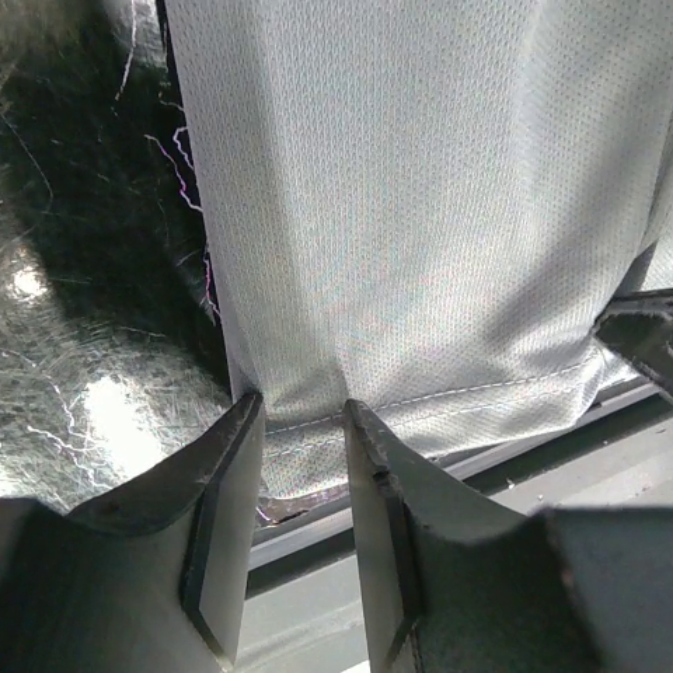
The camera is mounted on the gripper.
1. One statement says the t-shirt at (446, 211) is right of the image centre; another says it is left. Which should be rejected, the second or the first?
The second.
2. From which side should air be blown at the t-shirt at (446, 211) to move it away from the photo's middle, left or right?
Left.
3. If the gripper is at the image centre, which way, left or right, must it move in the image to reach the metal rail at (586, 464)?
Right.
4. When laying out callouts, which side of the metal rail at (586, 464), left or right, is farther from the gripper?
Right.
